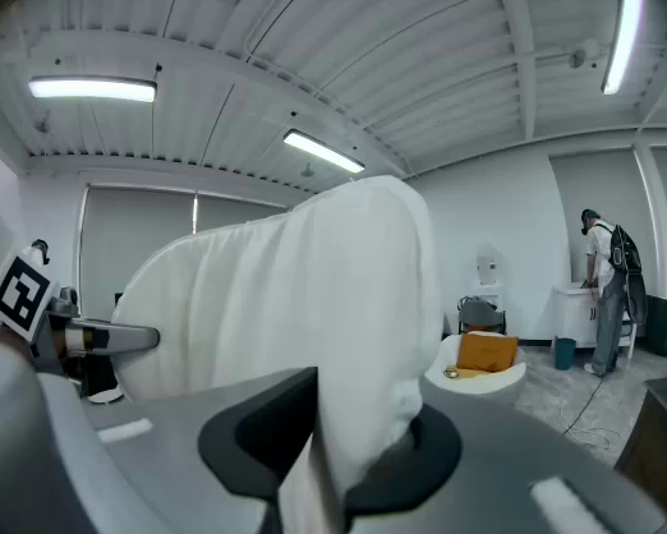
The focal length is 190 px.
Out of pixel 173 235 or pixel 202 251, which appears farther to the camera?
pixel 173 235

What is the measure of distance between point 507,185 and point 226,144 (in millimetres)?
3805

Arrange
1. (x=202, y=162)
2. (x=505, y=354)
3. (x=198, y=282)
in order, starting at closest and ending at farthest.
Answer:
(x=198, y=282), (x=505, y=354), (x=202, y=162)

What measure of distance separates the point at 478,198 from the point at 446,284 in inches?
53.13

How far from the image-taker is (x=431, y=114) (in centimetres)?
178.0

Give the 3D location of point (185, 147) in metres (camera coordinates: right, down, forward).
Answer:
(-1.941, -1.591, 1.971)

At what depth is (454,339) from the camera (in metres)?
1.731

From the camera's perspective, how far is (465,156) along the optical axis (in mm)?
2251

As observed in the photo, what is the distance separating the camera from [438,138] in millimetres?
2204

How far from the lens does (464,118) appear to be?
1742 millimetres

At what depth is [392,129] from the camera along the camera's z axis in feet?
6.933

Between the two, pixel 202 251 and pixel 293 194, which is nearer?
pixel 202 251

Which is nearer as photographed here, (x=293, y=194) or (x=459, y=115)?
(x=459, y=115)

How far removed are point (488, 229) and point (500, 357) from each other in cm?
182.1

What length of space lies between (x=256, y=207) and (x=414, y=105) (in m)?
2.916

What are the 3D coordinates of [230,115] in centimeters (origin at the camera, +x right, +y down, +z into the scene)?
(-111.6, -165.5, 166.5)

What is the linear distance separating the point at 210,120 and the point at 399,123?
2.189m

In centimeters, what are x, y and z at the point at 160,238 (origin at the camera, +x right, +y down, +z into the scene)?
(-259.8, -45.3, 233.8)

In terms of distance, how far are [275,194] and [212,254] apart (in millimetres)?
3601

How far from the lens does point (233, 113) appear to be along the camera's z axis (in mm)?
1636

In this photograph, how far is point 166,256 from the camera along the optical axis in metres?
0.215

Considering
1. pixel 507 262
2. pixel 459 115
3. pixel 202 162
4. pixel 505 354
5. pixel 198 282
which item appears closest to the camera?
pixel 198 282

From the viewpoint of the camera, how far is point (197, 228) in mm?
2701
